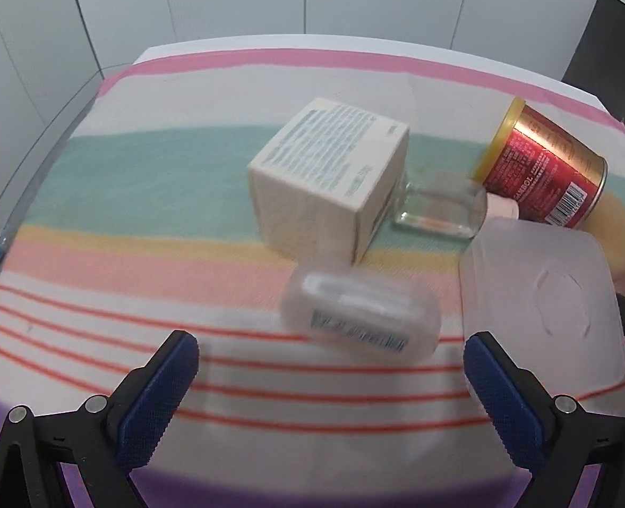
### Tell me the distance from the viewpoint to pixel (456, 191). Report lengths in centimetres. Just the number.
15.5

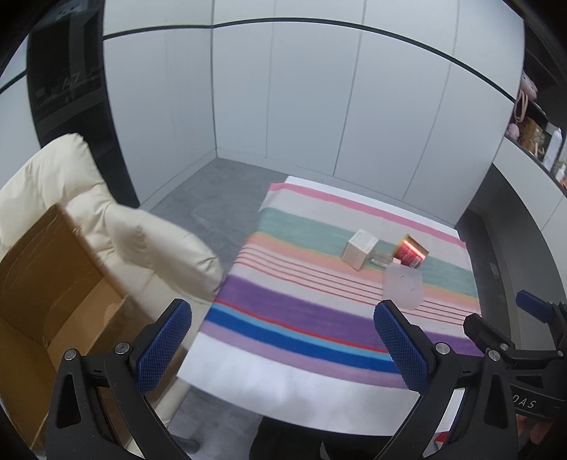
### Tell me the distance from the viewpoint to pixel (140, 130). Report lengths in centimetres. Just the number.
83.6

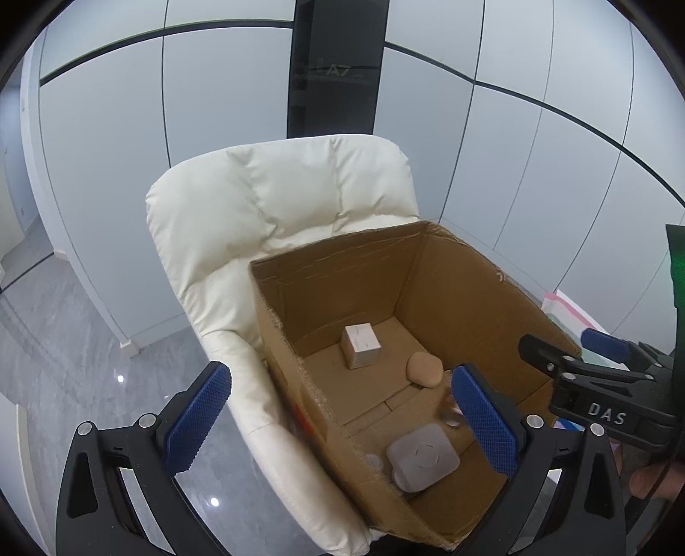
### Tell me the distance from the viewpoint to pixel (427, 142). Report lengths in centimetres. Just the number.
112.9

